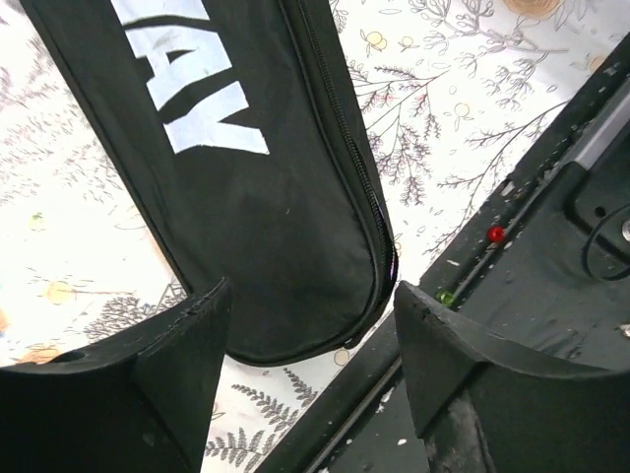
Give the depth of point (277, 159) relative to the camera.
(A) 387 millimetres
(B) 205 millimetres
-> (B)
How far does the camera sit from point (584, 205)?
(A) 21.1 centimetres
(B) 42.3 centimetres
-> (A)
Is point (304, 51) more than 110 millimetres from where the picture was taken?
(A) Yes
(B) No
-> (A)
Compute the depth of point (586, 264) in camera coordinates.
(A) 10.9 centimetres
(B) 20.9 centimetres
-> (B)
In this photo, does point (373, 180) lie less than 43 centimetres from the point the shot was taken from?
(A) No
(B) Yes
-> (B)
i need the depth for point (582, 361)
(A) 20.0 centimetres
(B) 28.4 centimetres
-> (A)
